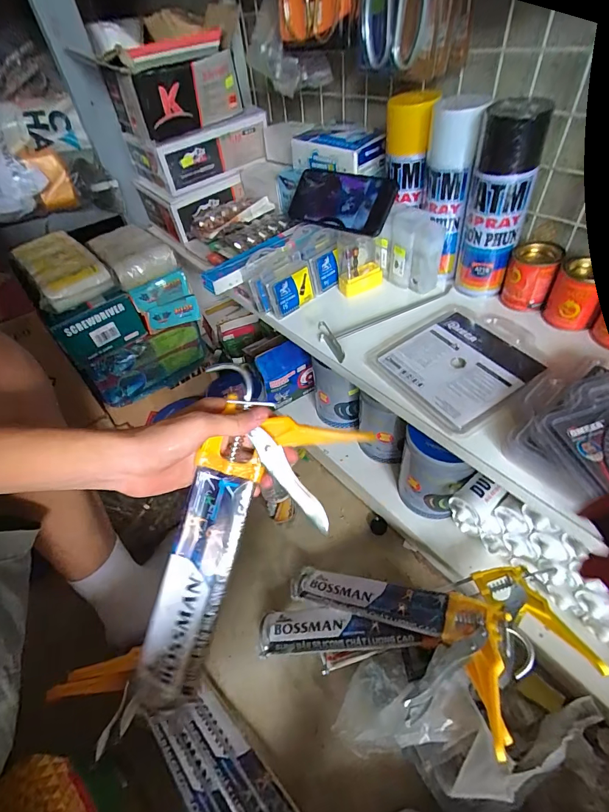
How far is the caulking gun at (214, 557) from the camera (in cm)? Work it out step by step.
Edge pixels: (268, 419), (97, 758)
Actual span ≈ 36.7 cm
Span in the image = √((268 − 97)² + (758 − 419)²) = 380 px
Focal length ≈ 370 px
Depth = focal length × actual span ÷ span in the image = 370 × 36.7 ÷ 380 = 35.7 cm
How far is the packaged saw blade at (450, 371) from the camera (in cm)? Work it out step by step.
Edge pixels: (375, 359), (545, 369)
Actual span ≈ 20.0 cm
Span in the image = √((545 − 375)² + (369 − 359)²) = 170 px
Depth = focal length × actual span ÷ span in the image = 370 × 20.0 ÷ 170 = 43.5 cm
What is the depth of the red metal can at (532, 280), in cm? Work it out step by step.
Edge pixels: (543, 241), (514, 310)
Actual span ≈ 9.3 cm
Span in the image = √((543 − 514)² + (310 − 241)²) = 75 px
Depth = focal length × actual span ÷ span in the image = 370 × 9.3 ÷ 75 = 45.9 cm
